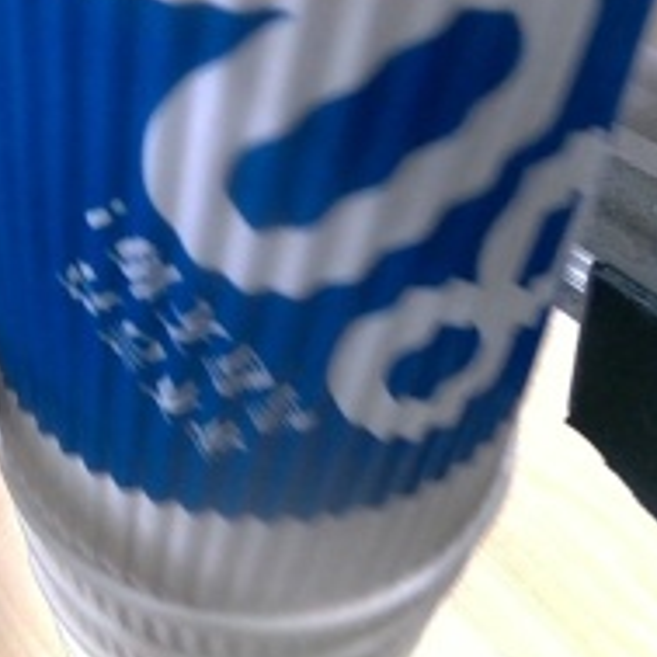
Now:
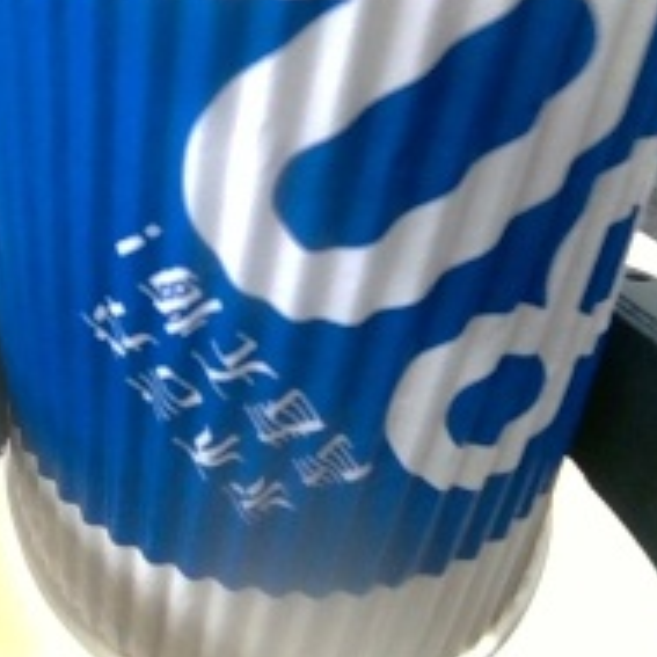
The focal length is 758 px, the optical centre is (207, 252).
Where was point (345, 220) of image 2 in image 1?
moved
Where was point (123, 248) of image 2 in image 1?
moved
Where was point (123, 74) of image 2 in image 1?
moved
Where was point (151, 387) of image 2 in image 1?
moved
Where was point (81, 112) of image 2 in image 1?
moved
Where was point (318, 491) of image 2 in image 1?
moved
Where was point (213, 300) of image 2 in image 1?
moved
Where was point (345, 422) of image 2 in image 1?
moved
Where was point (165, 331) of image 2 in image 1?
moved
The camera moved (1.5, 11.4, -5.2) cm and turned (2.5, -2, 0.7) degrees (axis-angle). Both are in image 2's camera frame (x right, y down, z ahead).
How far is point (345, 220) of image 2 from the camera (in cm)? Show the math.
In image 1: it moved, so can't triangulate
Estimated depth ≈ 5.1 cm
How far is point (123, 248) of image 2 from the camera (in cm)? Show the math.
In image 1: it moved, so can't triangulate
Estimated depth ≈ 5.6 cm
